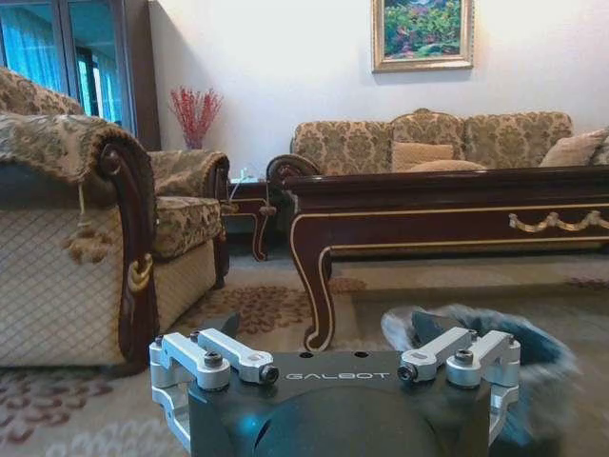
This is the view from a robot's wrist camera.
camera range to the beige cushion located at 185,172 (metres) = 1.67
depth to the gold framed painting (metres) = 2.98
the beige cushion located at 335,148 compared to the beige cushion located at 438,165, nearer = beige cushion located at 438,165
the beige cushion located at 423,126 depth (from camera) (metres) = 2.81
